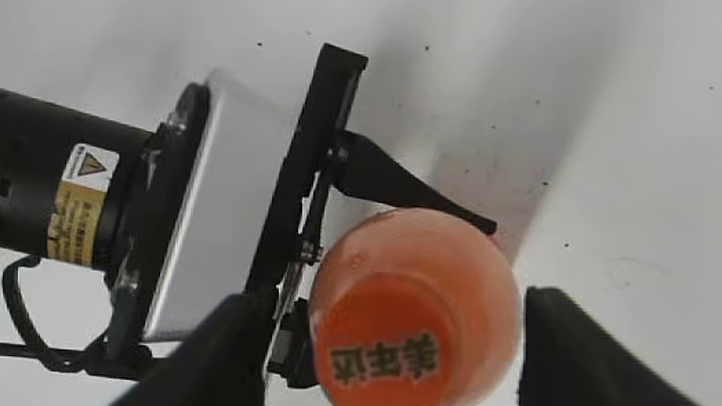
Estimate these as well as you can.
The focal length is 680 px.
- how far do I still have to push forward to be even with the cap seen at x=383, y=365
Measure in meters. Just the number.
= 0.006
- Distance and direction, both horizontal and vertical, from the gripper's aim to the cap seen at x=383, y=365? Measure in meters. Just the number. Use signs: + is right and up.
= (-0.002, -0.009)
